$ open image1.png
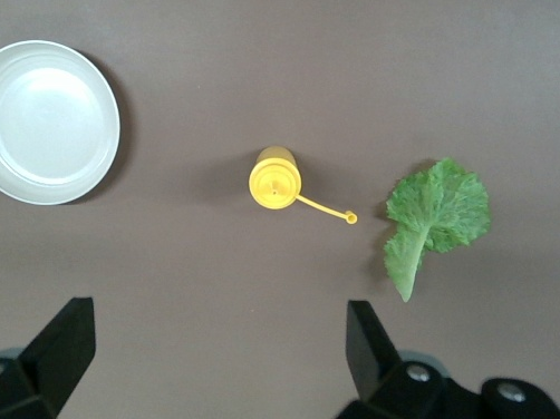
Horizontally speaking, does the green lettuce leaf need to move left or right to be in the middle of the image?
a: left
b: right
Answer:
a
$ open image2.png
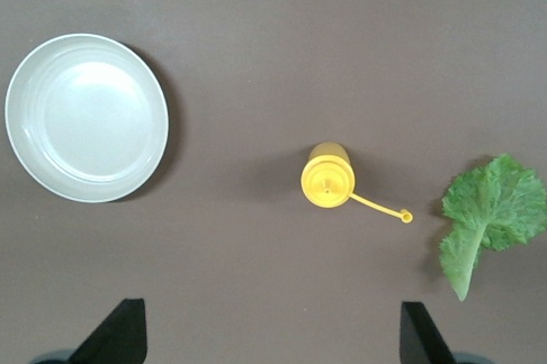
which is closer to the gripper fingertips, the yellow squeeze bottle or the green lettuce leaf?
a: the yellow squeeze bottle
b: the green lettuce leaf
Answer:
a
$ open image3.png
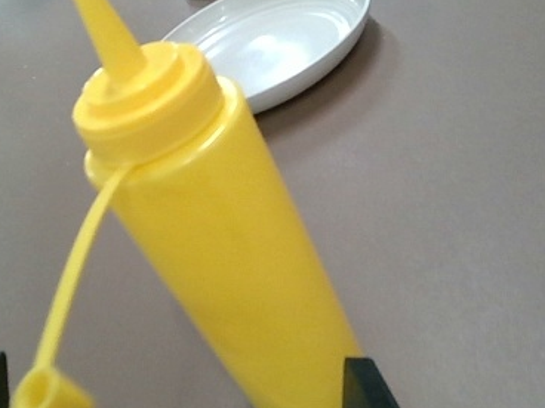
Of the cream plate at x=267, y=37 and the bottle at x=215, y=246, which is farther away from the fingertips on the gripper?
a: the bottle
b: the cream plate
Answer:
b
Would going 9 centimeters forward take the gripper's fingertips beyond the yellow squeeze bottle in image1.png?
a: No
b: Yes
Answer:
a
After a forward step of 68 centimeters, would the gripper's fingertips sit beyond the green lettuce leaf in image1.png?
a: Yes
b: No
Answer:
a
